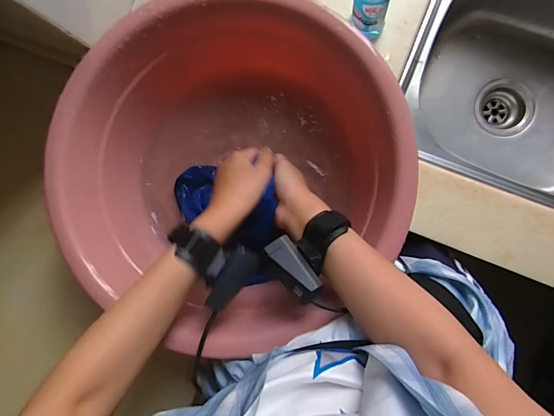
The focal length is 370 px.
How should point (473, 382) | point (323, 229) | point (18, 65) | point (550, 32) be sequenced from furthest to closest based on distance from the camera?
point (550, 32) > point (18, 65) > point (323, 229) > point (473, 382)

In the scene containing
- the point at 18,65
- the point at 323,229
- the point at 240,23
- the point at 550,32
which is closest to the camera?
the point at 323,229

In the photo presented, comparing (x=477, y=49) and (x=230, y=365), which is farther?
(x=477, y=49)

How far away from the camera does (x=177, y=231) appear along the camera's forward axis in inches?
14.61

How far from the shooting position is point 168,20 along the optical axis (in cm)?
41.7

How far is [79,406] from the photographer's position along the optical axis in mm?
293

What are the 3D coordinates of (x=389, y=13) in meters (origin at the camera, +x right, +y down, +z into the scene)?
(0.172, -0.298, 0.544)

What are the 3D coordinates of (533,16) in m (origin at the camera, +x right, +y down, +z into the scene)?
(0.501, -0.374, 0.680)

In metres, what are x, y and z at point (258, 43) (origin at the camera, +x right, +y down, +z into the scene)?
(-0.026, -0.226, 0.500)

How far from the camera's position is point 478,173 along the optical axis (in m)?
0.557

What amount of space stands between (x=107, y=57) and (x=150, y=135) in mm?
132

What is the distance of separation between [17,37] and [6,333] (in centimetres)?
49.4

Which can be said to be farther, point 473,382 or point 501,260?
point 501,260

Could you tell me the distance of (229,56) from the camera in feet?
1.679

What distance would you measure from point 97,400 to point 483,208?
51.2 centimetres

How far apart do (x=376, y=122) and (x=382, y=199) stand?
0.291ft

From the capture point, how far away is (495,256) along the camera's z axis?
53.1cm

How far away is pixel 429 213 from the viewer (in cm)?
53.6

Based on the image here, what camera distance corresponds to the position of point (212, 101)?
0.536 metres

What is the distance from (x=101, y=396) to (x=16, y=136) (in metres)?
0.537

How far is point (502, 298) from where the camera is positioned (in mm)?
1240

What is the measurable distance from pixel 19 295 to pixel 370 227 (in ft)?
1.974

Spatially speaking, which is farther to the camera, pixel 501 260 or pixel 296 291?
pixel 501 260
